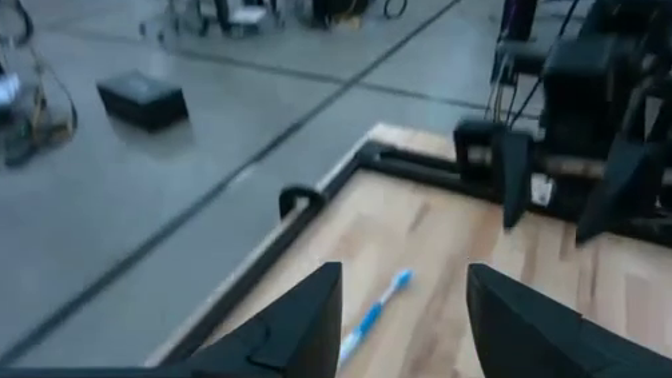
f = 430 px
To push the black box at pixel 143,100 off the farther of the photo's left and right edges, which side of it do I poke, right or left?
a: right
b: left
b
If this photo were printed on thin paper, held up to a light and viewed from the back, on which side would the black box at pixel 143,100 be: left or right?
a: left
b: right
b
